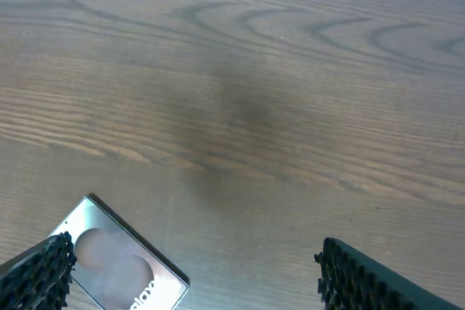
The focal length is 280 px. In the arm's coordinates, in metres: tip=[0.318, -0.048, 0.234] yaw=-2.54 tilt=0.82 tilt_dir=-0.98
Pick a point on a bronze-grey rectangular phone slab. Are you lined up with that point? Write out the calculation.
Bronze-grey rectangular phone slab: pixel (128, 278)
Where the gripper would land, going straight down: (198, 258)
Gap right in the picture ≈ -0.077 m
Gap up in the picture ≈ -0.021 m
Picture right, in the arm's axes = (cos(yaw), sin(yaw)) = (cos(-2.54), sin(-2.54)) = (-0.824, -0.566)
Picture up, in the arm's axes = (-sin(yaw), cos(yaw)) = (0.566, -0.824)
Move = gap right × picture right + gap up × picture up = -0.077 × (-0.824, -0.566) + (-0.021) × (0.566, -0.824) = (0.052, 0.061) m
Goal = tip + move = (0.318, -0.048) + (0.052, 0.061) = (0.370, 0.013) m
Length of the move = √(0.052² + 0.061²) = 0.080 m
Lined up (within 0.02 m)? 0.080 ≥ 0.02, so no
